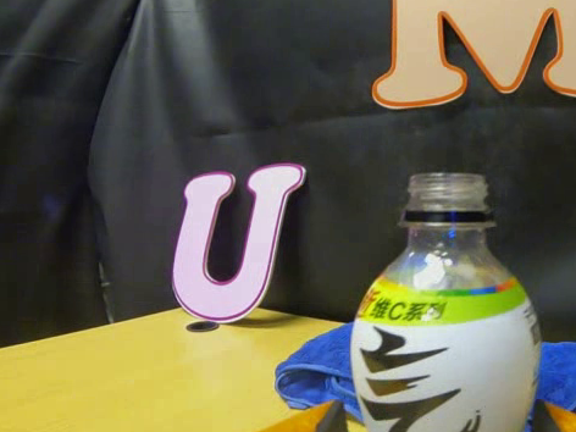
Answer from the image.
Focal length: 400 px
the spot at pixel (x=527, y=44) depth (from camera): 37 centimeters
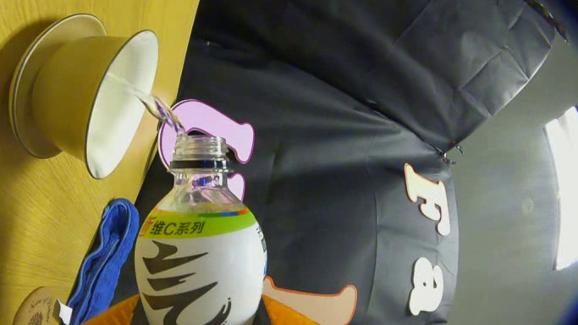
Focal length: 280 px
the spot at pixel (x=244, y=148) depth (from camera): 85 centimeters
